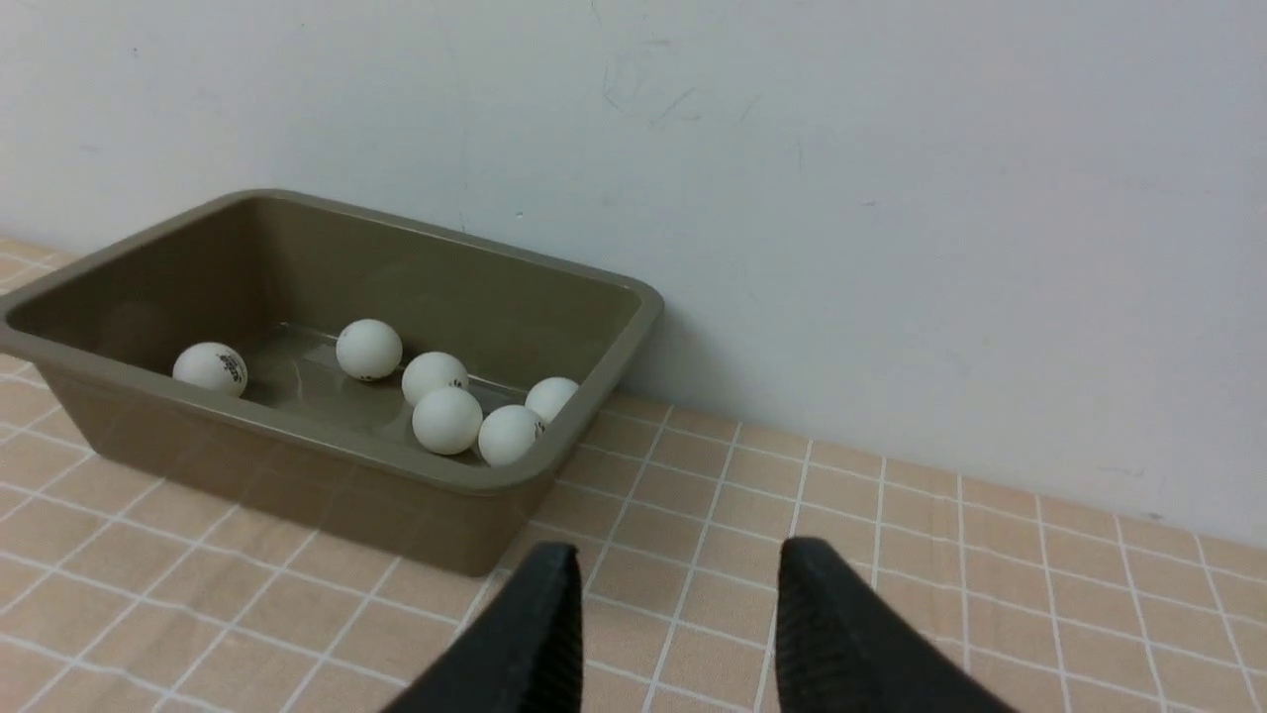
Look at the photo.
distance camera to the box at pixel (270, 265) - 61.8 cm
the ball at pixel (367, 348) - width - 4.0 cm
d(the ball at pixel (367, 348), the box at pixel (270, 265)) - 11.1 cm
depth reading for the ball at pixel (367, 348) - 56.9 cm
